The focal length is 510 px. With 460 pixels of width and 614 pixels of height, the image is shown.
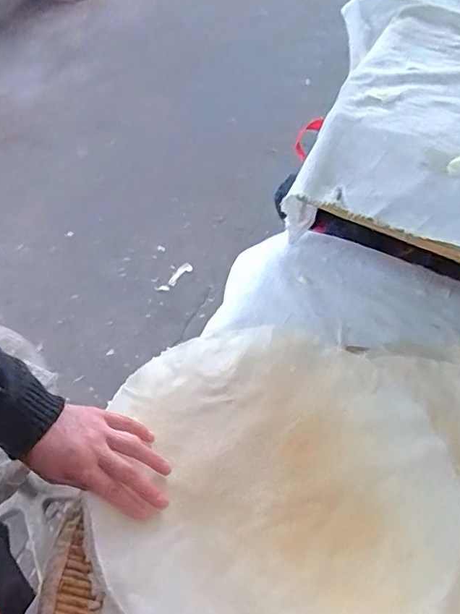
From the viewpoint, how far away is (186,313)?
1550mm

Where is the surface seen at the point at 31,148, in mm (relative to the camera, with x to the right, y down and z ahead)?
(-821, -643, 2136)

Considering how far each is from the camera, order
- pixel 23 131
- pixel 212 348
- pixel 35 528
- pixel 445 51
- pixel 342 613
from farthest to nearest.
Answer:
pixel 23 131 → pixel 35 528 → pixel 445 51 → pixel 212 348 → pixel 342 613

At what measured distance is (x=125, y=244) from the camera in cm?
175.2

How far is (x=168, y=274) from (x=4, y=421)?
48.73 inches

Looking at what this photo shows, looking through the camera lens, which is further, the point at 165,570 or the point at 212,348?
the point at 212,348

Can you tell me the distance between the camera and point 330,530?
46.6 cm

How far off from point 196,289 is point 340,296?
3.187 feet

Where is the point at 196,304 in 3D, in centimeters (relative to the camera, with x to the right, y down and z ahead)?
(-10.6, -0.3, 157.7)

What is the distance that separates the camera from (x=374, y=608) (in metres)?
0.430

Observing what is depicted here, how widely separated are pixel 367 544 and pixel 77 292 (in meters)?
1.311

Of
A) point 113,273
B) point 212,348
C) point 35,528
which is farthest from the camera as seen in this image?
point 113,273

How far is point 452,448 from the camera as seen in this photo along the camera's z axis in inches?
20.48

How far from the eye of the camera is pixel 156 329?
4.932 ft

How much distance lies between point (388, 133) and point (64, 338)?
115.4 centimetres

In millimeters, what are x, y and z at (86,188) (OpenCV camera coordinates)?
(-562, -453, 2011)

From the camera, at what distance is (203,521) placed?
46.5 centimetres

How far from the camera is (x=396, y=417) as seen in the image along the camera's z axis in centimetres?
54.4

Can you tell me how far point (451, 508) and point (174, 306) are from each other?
1.164 m

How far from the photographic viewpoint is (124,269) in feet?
5.395

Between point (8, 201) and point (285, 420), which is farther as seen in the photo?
point (8, 201)

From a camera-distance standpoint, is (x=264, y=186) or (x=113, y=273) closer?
(x=113, y=273)

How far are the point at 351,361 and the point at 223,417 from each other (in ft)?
0.535
